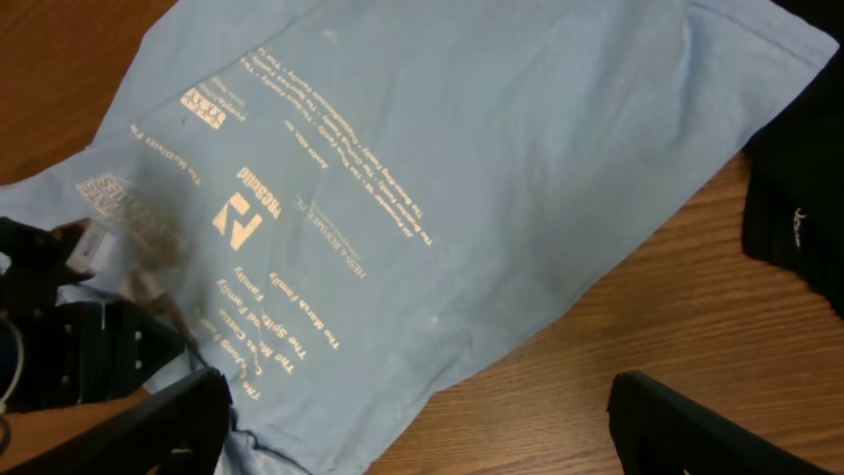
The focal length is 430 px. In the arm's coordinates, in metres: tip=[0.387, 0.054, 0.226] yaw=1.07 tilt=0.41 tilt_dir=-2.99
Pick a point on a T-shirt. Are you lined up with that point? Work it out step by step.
T-shirt: pixel (376, 197)
Spot straight below the gripper: (498, 249)
Gap right in the picture ≈ -0.097 m
Gap up in the picture ≈ 0.038 m
Picture right, in the arm's axes = (cos(yaw), sin(yaw)) = (cos(1.07), sin(1.07)) = (0.480, 0.877)
Picture up, in the arm's axes = (-sin(yaw), cos(yaw)) = (-0.877, 0.480)
Move = gap right · picture right + gap up · picture up = -0.097 · (0.480, 0.877) + 0.038 · (-0.877, 0.480) = (-0.080, -0.067) m
New position = tip + move = (0.387, 0.054) + (-0.080, -0.067) = (0.307, -0.013) m
Length of the move = √((-0.080)² + (-0.067)²) = 0.104 m
Lined up (within 0.02 m)? 0.104 ≥ 0.02, so no
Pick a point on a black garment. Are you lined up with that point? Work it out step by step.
Black garment: pixel (793, 232)
Spot straight below the gripper: (498, 249)
Gap right in the picture ≈ 0.178 m
Gap up in the picture ≈ 0.021 m
Picture right, in the arm's axes = (cos(yaw), sin(yaw)) = (cos(1.07), sin(1.07)) = (0.480, 0.877)
Picture up, in the arm's axes = (-sin(yaw), cos(yaw)) = (-0.877, 0.480)
Move = gap right · picture right + gap up · picture up = 0.178 · (0.480, 0.877) + 0.021 · (-0.877, 0.480) = (0.067, 0.166) m
New position = tip + move = (0.387, 0.054) + (0.067, 0.166) = (0.454, 0.220) m
Length of the move = √(0.067² + 0.166²) = 0.179 m
Lined up (within 0.02 m)? 0.179 ≥ 0.02, so no
